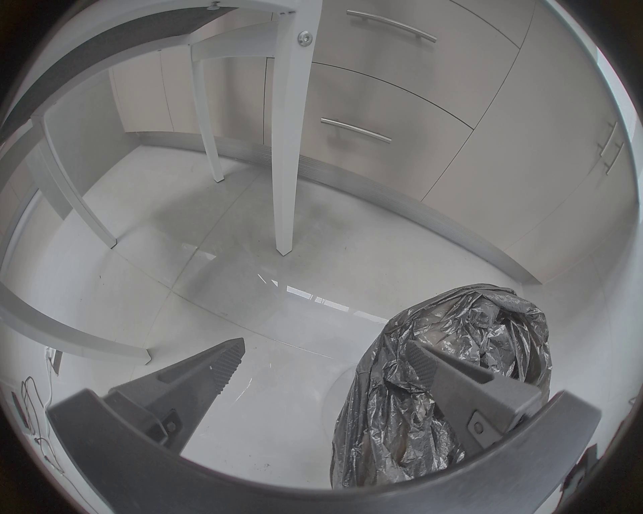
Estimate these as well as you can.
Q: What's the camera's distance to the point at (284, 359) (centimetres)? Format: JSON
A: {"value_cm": 27.6}
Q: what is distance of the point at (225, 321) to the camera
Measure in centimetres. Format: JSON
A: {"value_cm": 28.6}
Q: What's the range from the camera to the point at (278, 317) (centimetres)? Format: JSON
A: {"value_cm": 31.2}
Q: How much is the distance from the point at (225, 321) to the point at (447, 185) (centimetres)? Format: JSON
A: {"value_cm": 57.7}
